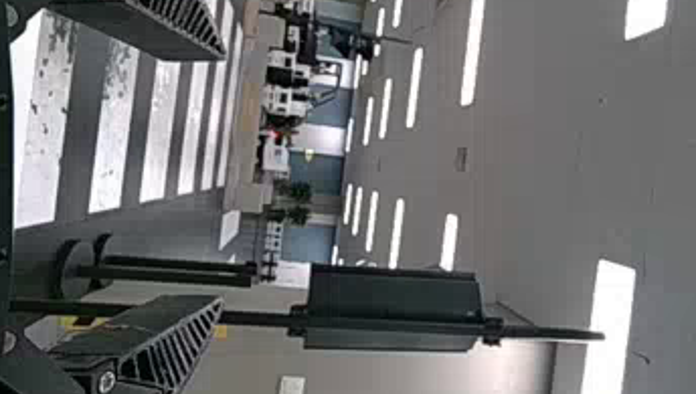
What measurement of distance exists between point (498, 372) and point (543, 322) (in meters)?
0.458

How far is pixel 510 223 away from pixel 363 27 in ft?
34.264

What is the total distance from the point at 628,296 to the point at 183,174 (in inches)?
143.18

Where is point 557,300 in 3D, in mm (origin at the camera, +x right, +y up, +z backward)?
(1270, -627, -2585)

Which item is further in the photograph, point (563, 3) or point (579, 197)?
point (563, 3)

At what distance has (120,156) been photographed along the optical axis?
2.714 m

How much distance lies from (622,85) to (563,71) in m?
0.634

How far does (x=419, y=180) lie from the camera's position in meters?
5.956

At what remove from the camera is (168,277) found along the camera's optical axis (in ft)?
7.668

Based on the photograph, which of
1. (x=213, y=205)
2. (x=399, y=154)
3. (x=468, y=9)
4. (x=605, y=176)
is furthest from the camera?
(x=399, y=154)

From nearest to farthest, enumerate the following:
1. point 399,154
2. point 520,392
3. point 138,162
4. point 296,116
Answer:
point 520,392
point 138,162
point 399,154
point 296,116

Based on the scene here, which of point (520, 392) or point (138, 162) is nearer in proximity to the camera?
point (520, 392)

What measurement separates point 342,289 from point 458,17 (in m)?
4.433

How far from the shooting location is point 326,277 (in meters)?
1.738

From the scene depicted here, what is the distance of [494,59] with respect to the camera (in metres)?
3.935

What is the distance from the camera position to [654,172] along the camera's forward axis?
1.908m

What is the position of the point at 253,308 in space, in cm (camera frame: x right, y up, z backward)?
(-53.3, -63.7, -258.7)

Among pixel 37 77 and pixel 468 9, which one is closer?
pixel 37 77

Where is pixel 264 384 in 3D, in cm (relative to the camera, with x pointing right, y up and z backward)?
(-43.6, -99.1, -238.2)

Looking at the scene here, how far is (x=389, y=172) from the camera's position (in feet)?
25.609

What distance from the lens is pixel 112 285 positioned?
269.8cm

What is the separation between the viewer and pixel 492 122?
3813 millimetres

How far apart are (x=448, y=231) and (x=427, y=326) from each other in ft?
9.796
